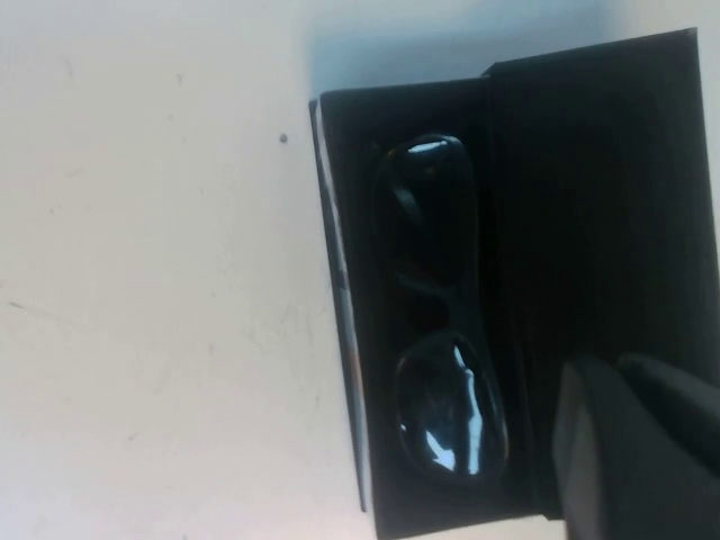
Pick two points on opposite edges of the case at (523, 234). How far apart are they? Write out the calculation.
Actual size ≈ 16.9 cm
Opposite edges: (501, 62), (559, 516)
Size in pixels = √((559 - 501)² + (516 - 62)²) = 458 px
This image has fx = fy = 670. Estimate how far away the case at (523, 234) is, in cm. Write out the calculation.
Depth = focal length · actual size / size in pixels = 670 · 16.9 / 458 = 24.7 cm
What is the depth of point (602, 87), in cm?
23.6
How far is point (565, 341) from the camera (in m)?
0.247
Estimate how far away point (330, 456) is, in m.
0.278
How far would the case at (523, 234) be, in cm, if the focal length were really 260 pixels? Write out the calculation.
Depth = focal length · actual size / size in pixels = 260 · 16.9 / 458 = 9.6 cm
